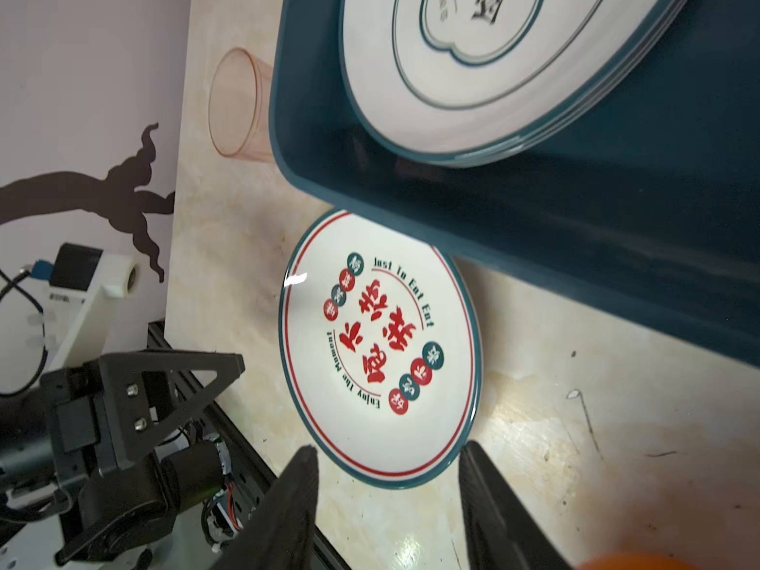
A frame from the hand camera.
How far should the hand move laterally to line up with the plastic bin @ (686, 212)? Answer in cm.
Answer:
right: 13.7 centimetres
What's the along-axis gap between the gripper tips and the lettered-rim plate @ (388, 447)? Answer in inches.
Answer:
~4.1 inches
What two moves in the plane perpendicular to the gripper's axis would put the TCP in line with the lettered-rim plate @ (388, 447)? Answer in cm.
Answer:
right: 0.3 centimetres; down: 13.4 centimetres
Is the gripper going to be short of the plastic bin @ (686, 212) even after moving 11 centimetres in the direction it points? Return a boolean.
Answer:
false
